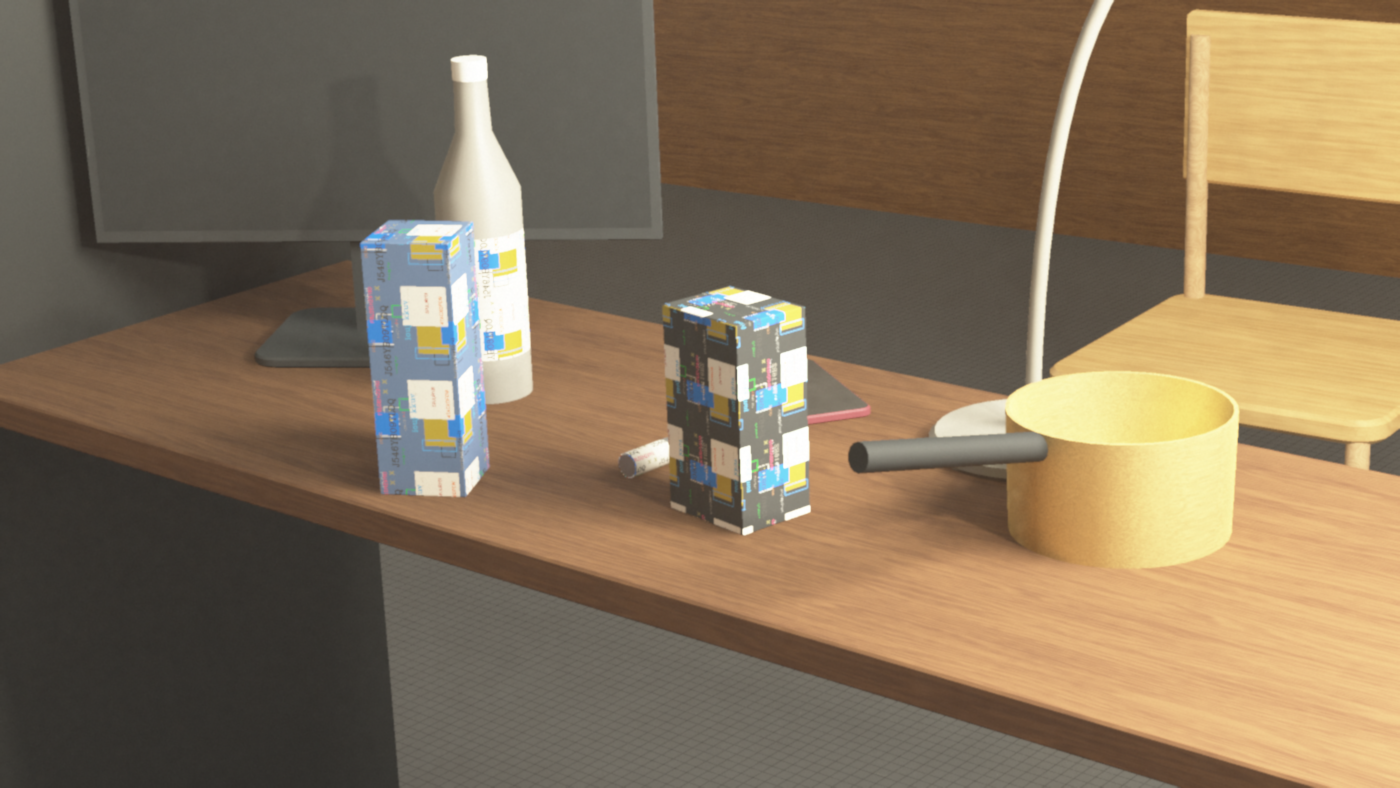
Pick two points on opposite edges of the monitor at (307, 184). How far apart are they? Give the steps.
Actual size ≈ 54.8 cm
Endpoints: (90, 184), (660, 184)
Apparent size = 660 − 90 = 570 px
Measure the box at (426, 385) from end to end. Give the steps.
Actual size ≈ 21.7 cm
Endpoints: (415, 221), (434, 495)
Apparent size = √((434 − 415)² + (495 − 221)²) = 275 px
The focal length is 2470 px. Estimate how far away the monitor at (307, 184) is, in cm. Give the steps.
Distance = focal length × actual size / apparent size = 2470 × 54.8 / 570 = 237.5 cm
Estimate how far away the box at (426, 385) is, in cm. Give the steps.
Distance = focal length × actual size / apparent size = 2470 × 21.7 / 275 = 194.9 cm
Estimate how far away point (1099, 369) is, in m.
3.097
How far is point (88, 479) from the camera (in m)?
2.460
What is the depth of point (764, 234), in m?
5.618
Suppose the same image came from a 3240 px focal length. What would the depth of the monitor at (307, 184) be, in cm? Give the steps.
Distance = focal length × actual size / apparent size = 3240 × 54.8 / 570 = 311.5 cm
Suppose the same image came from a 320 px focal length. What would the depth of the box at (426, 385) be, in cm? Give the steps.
Distance = focal length × actual size / apparent size = 320 × 21.7 / 275 = 25.3 cm
